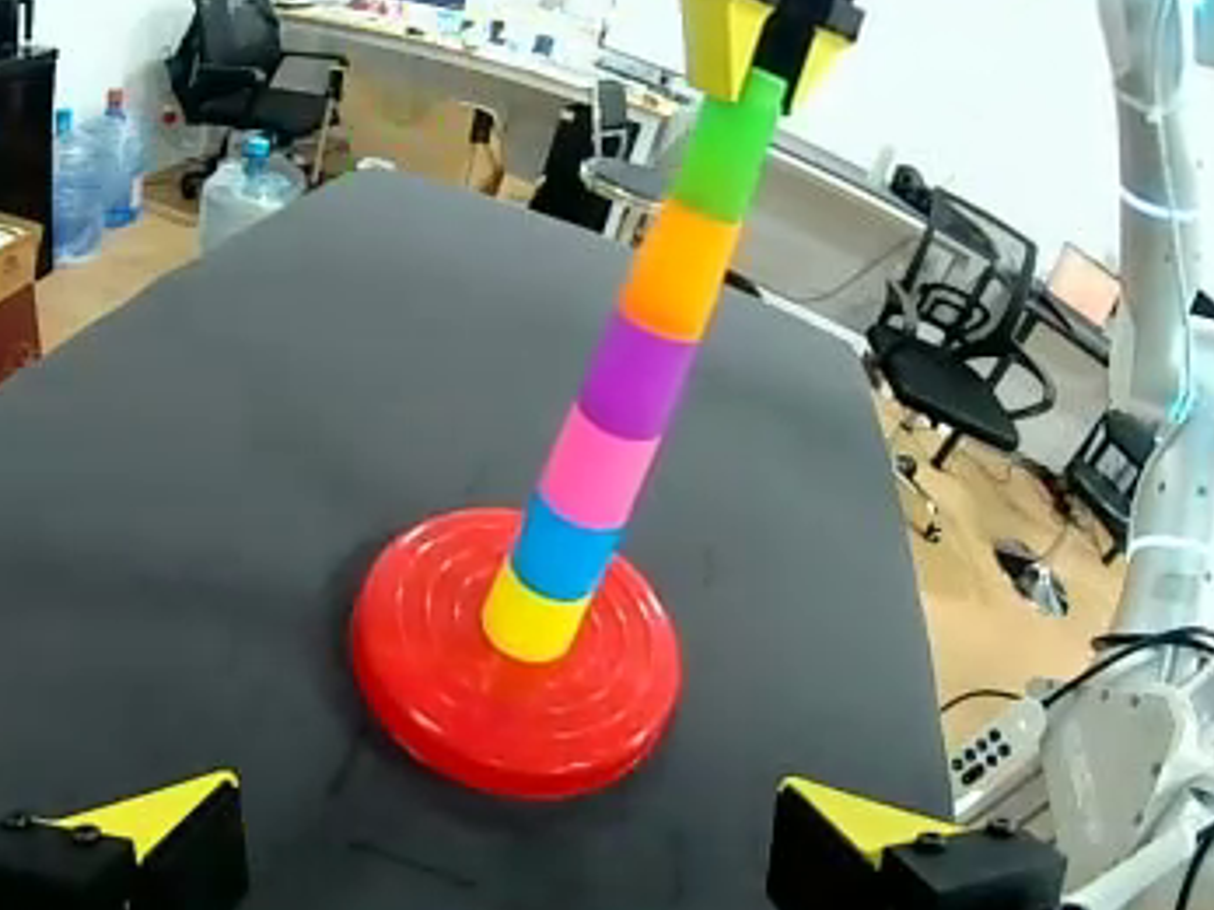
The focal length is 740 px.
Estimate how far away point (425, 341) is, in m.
0.605
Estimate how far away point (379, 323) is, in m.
0.606
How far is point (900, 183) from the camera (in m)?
2.456
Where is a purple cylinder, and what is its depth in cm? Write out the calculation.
Pixel: (634, 383)
Endpoints: (613, 435), (654, 335)
Span in the image = sqrt((654 - 613)**2 + (435 - 335)**2) = 108 px
Actual span ~ 4.2 cm
Depth = focal length * actual span / span in the image = 740 * 4.2 / 108 = 28.8 cm
